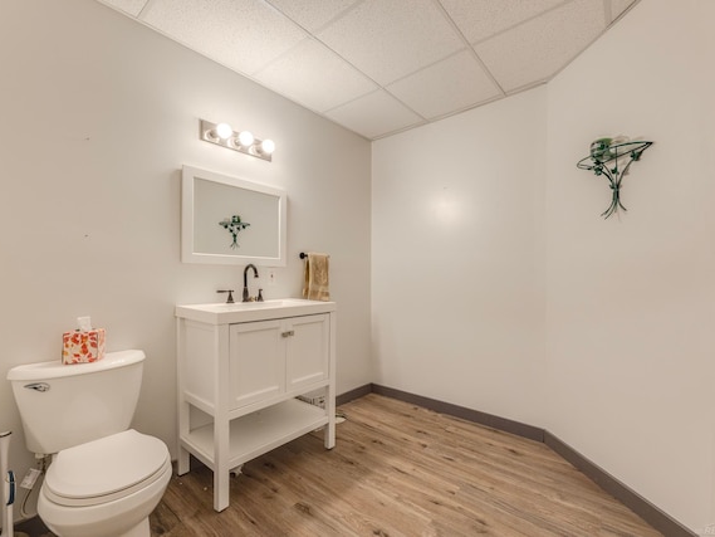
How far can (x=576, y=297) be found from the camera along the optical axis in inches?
73.6

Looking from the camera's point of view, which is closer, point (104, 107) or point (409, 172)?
point (104, 107)

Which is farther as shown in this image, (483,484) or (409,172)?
(409,172)

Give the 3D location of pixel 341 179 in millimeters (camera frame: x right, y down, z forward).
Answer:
(-139, -786, 2781)

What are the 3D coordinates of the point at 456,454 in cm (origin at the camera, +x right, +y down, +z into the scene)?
(64, 118, 199)

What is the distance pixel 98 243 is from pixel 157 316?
45cm

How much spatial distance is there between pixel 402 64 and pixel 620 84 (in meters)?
1.17

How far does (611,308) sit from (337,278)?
1.87 metres

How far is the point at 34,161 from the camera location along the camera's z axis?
1.37m

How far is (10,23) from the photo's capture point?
4.34ft

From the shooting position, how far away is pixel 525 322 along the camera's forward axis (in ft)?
7.19

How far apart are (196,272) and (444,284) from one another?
182cm

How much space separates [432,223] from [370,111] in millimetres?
1035

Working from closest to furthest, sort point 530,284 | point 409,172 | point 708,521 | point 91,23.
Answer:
point 708,521, point 91,23, point 530,284, point 409,172

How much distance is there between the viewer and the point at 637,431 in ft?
4.90

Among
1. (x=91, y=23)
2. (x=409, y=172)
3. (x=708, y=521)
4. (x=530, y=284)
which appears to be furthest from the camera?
(x=409, y=172)

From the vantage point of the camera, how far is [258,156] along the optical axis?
2.17 m

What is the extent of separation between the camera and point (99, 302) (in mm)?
1529

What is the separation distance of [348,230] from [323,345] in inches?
45.7

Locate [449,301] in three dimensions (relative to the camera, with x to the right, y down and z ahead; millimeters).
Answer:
(755, 268, 2566)

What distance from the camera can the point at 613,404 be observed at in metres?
1.62

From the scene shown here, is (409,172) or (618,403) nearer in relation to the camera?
(618,403)

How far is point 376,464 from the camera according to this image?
1.89m
